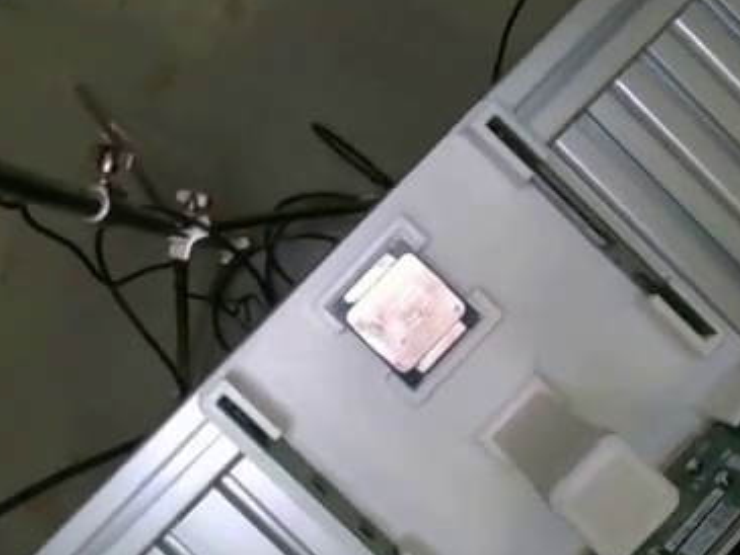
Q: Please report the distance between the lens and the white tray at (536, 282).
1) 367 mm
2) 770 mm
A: 1) 367 mm
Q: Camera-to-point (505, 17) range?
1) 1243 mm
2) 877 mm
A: 1) 1243 mm
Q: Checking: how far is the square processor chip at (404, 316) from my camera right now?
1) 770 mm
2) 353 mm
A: 2) 353 mm
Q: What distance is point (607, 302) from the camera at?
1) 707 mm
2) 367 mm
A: 2) 367 mm
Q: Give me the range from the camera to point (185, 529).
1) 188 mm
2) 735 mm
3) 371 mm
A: 3) 371 mm
